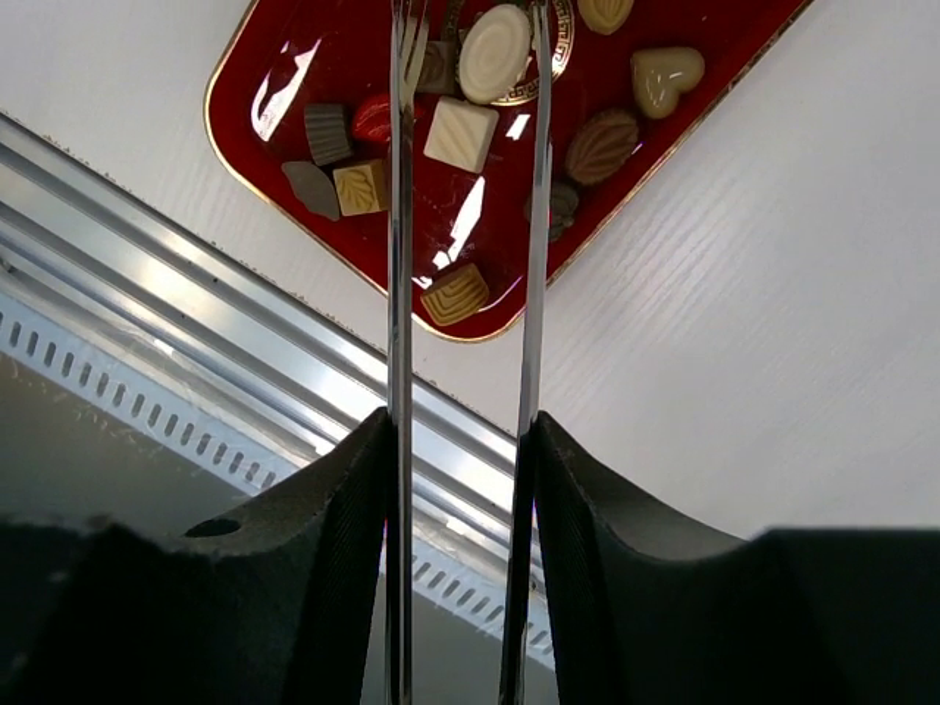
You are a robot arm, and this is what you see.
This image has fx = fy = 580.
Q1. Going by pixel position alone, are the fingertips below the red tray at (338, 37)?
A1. yes

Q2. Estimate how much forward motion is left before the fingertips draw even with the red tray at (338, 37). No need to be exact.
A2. 18 cm

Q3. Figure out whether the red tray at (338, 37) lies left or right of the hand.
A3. left

